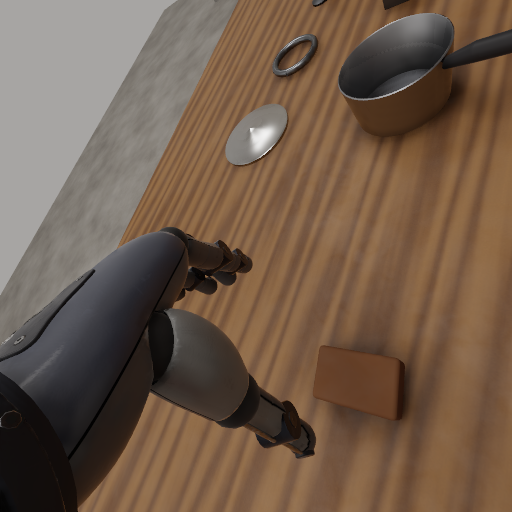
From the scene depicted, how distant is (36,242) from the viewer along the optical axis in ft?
12.582

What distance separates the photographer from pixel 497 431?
10.55 inches

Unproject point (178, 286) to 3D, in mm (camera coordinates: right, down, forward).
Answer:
(-30, 12, 116)

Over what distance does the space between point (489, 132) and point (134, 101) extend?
446.3cm

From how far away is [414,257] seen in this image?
36.9cm

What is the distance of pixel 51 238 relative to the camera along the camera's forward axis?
3573mm

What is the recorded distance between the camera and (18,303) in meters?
3.311

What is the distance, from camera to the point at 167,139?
112.55 inches

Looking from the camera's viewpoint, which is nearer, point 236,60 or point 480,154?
point 480,154

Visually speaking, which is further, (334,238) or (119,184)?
(119,184)

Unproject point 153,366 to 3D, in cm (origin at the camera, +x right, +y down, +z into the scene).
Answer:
(-3.1, 3.4, 9.0)

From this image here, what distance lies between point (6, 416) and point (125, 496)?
56.8 cm

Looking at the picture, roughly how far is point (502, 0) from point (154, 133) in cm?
315.1

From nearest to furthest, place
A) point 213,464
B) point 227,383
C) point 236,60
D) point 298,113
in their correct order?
point 227,383
point 213,464
point 298,113
point 236,60

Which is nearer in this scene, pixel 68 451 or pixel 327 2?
pixel 68 451

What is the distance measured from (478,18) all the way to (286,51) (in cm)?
40.1

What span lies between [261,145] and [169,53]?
4.280 metres

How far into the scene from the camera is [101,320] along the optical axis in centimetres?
8.1

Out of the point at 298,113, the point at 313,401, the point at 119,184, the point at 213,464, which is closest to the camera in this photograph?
the point at 313,401

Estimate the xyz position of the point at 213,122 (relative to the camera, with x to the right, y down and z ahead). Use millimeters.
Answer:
(-115, -363, 801)

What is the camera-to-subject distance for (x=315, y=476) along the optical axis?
0.333m

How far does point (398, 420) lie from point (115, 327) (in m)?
0.336

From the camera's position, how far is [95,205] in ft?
10.530
